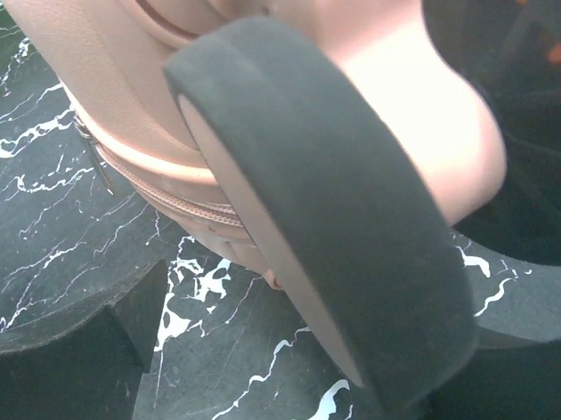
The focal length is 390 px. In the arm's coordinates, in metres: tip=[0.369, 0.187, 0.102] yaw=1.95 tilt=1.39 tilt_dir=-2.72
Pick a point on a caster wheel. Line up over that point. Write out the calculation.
Caster wheel: at (539, 51)
Spot straight below the gripper: (247, 266)
Offset right in the image ≈ 0.052 m
Offset up in the image ≈ -0.020 m (measured parallel to the ground, though from here the point appears above the landing spot)
Image right, in the arm's axes = (cos(yaw), sin(yaw)) = (cos(1.95), sin(1.95)) = (-0.370, 0.929)
Image up, in the arm's axes = (-sin(yaw), cos(yaw)) = (-0.929, -0.370)
Move = offset right × image right + offset up × image up = 0.052 × (-0.370, 0.929) + (-0.020) × (-0.929, -0.370) = (-0.001, 0.056) m
Goal = tip + move = (0.369, 0.187) + (-0.001, 0.056) = (0.368, 0.243) m
Distance to move = √((-0.001)² + 0.056²) = 0.056 m
Already lined up (within 0.02 m)? 0.056 ≥ 0.02, so no
